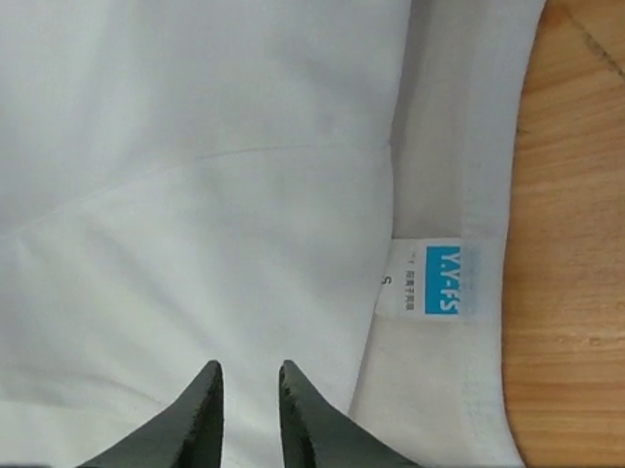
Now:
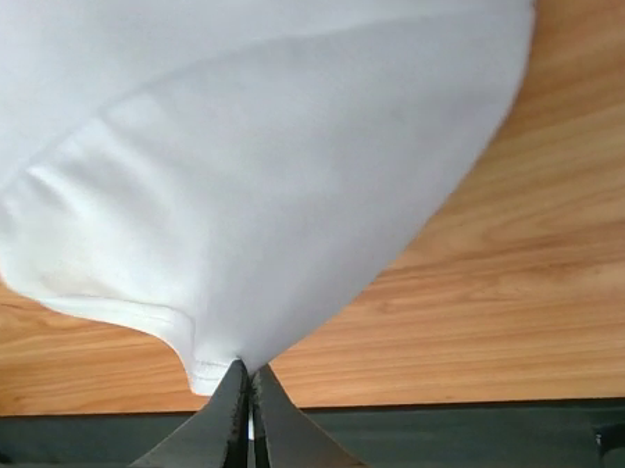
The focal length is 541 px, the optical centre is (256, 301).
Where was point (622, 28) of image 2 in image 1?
out of view
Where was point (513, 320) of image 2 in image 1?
out of view
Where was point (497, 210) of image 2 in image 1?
out of view
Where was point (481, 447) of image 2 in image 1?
out of view
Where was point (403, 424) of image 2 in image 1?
out of view
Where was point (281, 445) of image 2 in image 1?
on the gripper
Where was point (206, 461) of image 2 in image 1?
on the gripper
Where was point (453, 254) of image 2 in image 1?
out of view
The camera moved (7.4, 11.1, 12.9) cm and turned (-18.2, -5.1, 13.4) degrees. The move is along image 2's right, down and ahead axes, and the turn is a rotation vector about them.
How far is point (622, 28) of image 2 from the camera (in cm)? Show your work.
Same point in image 1: out of view, so can't triangulate
Depth ≈ 10.8 cm
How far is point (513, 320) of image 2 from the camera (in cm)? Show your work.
Same point in image 1: out of view, so can't triangulate
Depth ≈ 16.9 cm
